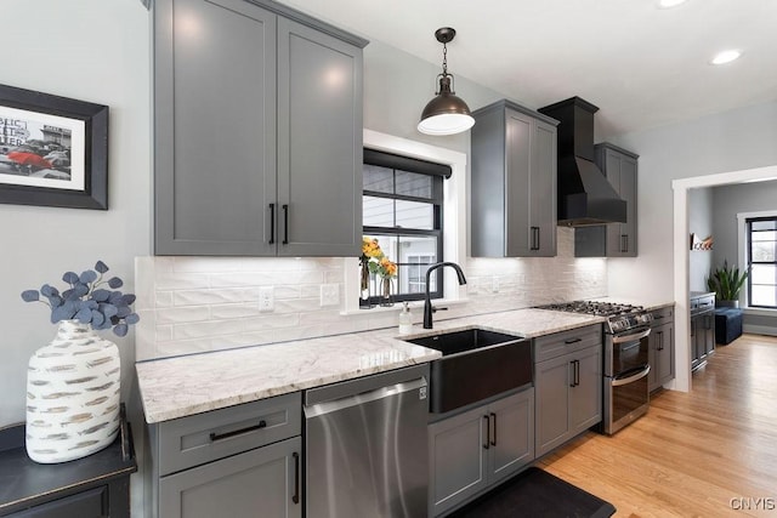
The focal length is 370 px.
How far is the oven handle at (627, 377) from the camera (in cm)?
316.2
